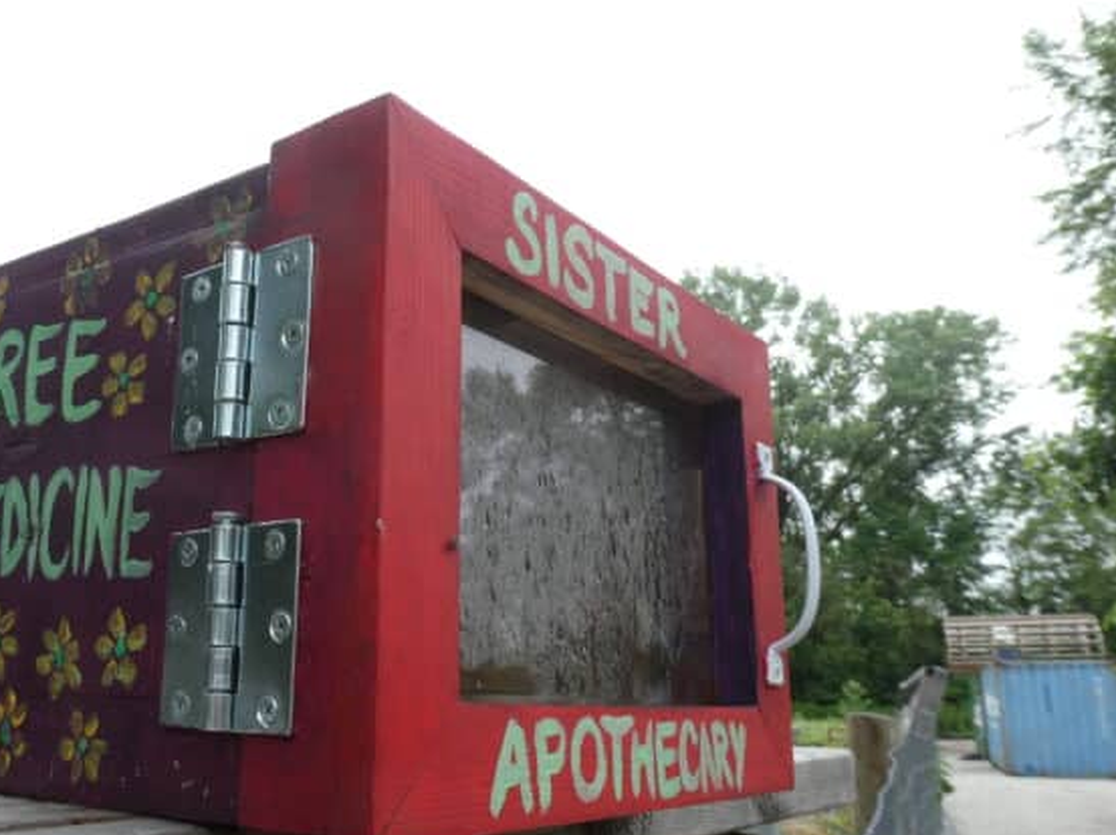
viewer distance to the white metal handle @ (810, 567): 64.1 centimetres
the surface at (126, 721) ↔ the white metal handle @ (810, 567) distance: 33.9 centimetres
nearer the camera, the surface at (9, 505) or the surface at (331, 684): the surface at (331, 684)
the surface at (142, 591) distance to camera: 50.8 centimetres
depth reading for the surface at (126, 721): 50.2 centimetres
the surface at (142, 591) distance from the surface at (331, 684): 10.0 centimetres
